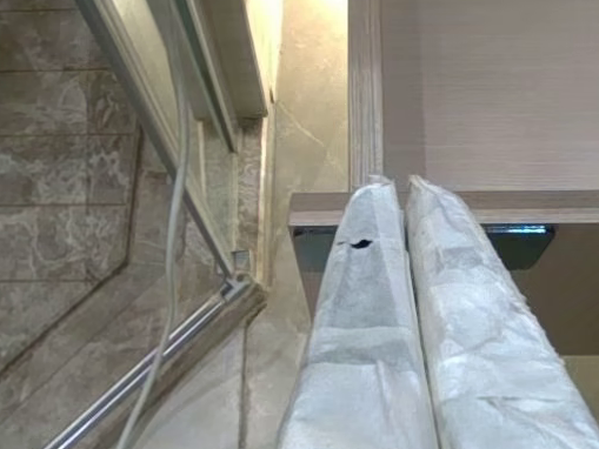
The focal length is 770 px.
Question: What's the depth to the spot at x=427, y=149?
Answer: Roughly 48.7 centimetres.

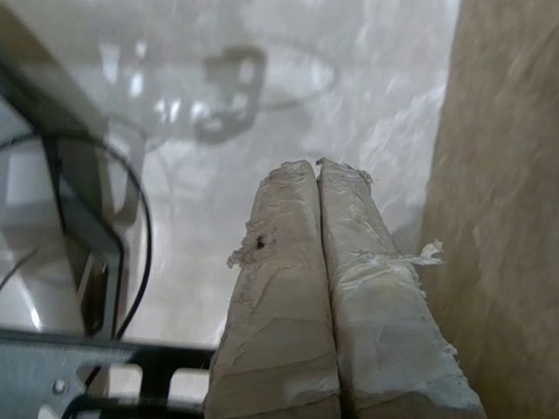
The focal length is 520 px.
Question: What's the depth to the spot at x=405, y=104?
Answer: Roughly 67.1 centimetres.

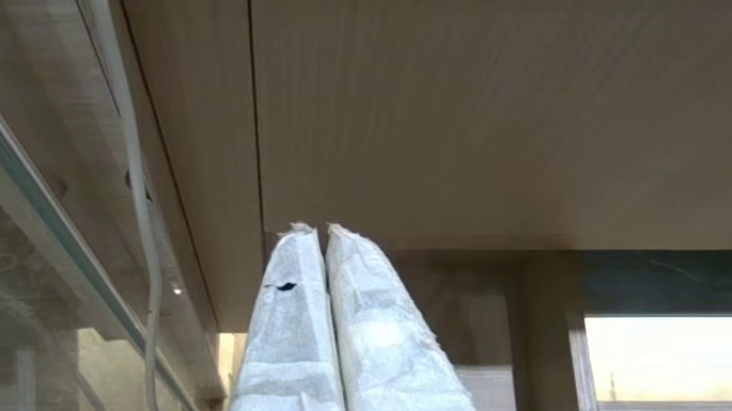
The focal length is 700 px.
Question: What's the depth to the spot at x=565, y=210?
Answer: Roughly 54.4 centimetres.

